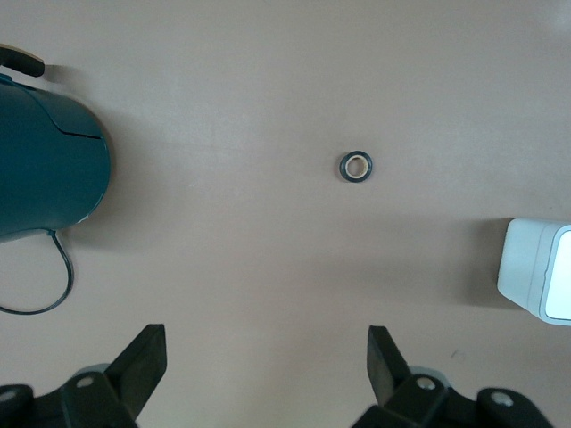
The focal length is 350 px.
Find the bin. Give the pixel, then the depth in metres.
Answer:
(535, 279), 0.517 metres

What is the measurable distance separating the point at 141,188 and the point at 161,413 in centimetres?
43.0

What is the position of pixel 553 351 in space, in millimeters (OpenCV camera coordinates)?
(490, 248, 634)

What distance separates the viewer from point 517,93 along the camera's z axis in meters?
0.576

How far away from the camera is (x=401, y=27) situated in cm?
56.3

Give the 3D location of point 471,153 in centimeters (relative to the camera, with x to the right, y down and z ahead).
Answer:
(31.4, -11.0, 58.9)

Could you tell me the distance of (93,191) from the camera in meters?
0.554

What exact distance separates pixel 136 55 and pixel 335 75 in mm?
333

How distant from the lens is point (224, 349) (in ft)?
2.094

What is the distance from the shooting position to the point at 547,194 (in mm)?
596

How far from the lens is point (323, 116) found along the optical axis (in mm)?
583

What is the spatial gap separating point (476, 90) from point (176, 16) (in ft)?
1.688

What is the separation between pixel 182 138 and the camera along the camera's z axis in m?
0.589

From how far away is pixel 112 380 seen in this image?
0.119m

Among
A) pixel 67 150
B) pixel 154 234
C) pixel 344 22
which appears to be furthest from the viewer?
pixel 154 234

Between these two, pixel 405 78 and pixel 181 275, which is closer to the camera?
pixel 405 78

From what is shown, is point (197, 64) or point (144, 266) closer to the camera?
point (197, 64)

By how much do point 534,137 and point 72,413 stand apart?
0.712 metres
